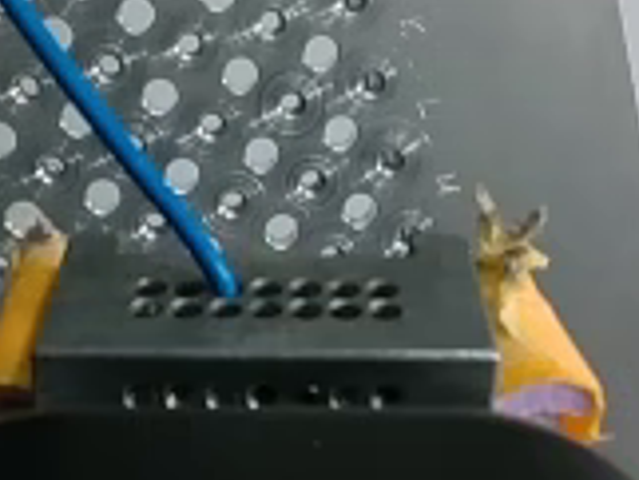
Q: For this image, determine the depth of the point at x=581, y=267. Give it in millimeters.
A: 336
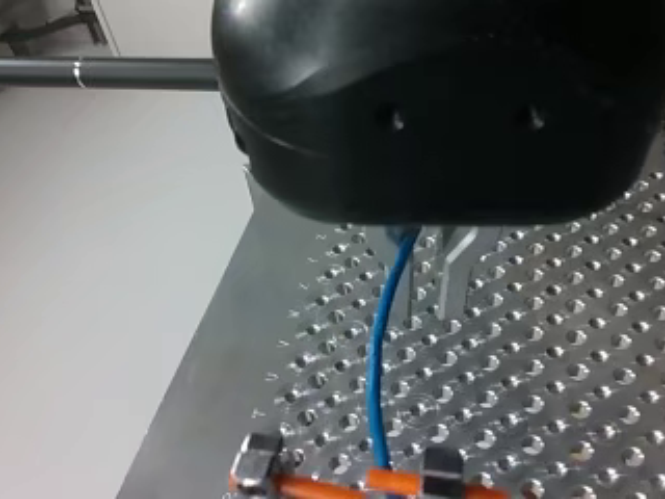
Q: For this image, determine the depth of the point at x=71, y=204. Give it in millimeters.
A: 1583
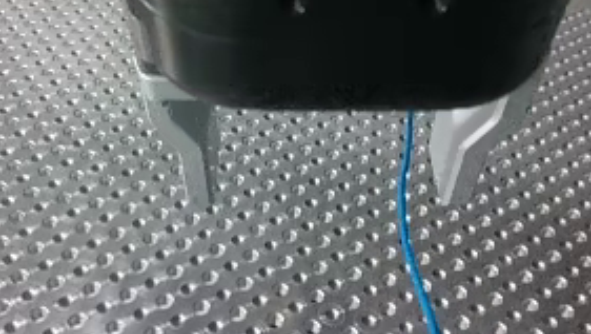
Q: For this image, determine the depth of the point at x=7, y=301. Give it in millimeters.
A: 336
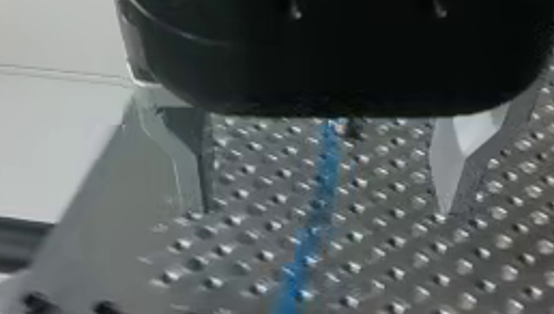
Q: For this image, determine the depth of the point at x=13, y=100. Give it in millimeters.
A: 1544
